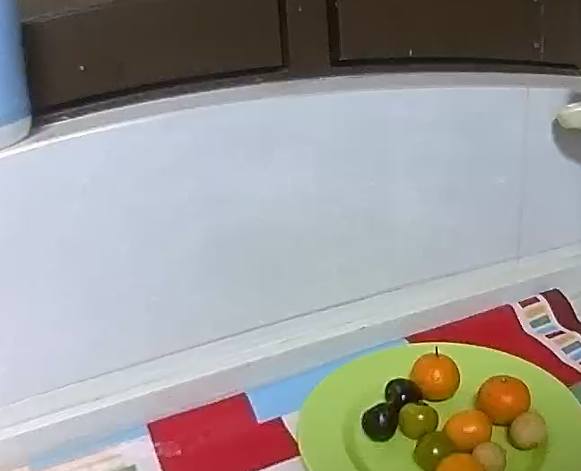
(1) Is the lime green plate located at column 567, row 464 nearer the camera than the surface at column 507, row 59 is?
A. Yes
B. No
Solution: A.
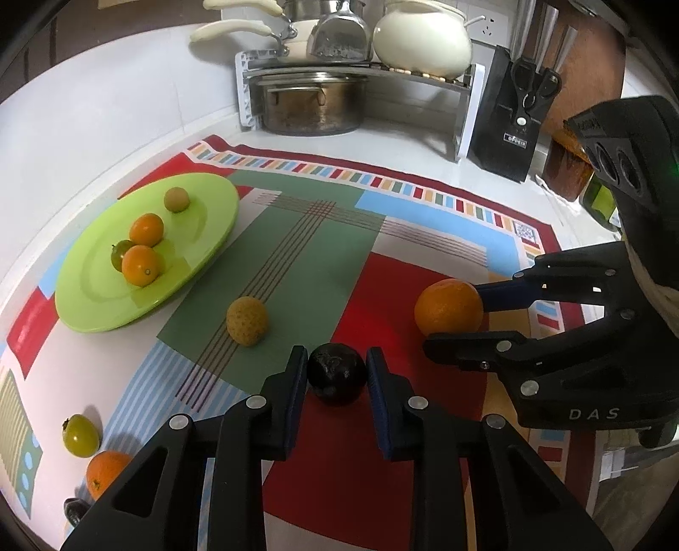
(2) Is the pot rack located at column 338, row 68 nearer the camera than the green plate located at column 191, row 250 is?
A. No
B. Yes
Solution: A.
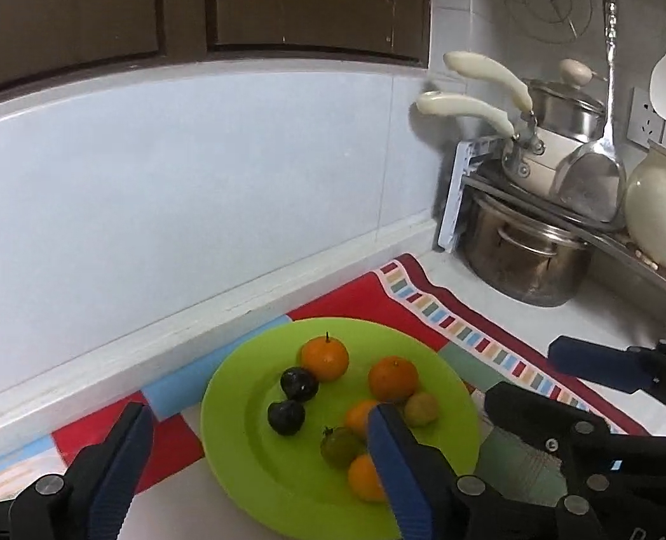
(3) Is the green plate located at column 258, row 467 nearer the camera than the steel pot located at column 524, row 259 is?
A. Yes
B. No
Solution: A.
